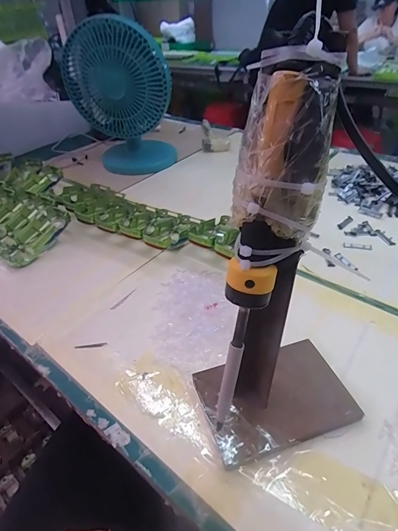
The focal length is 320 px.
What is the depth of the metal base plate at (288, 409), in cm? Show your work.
Edge pixels: (209, 426), (339, 379)
Real size: about 14.4 cm
Apparent size = sqrt((339 - 209)^2 + (426 - 379)^2) = 138 px
Depth = focal length * real size / apparent size = 320 * 14.4 / 138 = 33.4 cm
